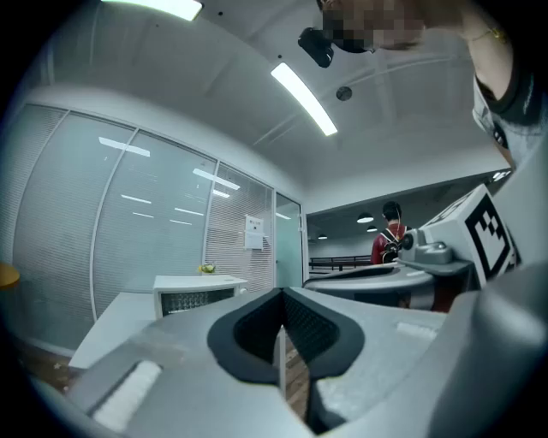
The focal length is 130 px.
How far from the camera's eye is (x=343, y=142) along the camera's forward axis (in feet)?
8.085

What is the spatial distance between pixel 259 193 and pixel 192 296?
1.670 meters

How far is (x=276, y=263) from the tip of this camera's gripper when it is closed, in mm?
1972

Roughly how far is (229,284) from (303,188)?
9.405 feet

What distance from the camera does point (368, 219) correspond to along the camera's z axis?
3.269 meters

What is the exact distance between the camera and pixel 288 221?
2.486m

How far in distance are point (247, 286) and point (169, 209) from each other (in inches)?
44.15

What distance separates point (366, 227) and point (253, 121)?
4878 millimetres

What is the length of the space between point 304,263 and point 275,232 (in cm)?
102.3

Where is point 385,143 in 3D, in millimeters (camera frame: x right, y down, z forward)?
(2218, -1616, 1951)

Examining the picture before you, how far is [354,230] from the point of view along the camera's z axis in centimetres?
454.1

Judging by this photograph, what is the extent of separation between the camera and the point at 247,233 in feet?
5.590

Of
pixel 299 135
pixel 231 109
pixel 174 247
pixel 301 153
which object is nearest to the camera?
pixel 174 247

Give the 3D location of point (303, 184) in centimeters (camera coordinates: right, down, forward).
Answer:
(63.5, -92.1, 308.6)

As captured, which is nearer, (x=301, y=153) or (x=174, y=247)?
(x=174, y=247)

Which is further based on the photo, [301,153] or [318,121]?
[301,153]

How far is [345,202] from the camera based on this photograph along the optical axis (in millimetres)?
2438

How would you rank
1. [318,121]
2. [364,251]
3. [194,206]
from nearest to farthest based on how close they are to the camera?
[194,206] → [318,121] → [364,251]

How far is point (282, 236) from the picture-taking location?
7.510 feet

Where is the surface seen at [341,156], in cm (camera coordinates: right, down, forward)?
(144.8, -150.1, 259.8)

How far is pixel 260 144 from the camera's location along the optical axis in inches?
86.98

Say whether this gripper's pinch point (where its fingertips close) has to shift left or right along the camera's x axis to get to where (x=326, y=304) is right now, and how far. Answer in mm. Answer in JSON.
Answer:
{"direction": "right", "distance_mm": 24}

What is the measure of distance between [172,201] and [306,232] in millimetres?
2415

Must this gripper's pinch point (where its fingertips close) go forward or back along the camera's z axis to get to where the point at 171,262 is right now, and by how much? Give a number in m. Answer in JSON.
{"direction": "forward", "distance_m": 0.885}

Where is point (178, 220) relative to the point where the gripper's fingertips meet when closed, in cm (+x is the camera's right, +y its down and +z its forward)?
(-100.3, -6.6, 100.1)

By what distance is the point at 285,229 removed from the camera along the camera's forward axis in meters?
2.377

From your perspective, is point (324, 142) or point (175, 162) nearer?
point (175, 162)
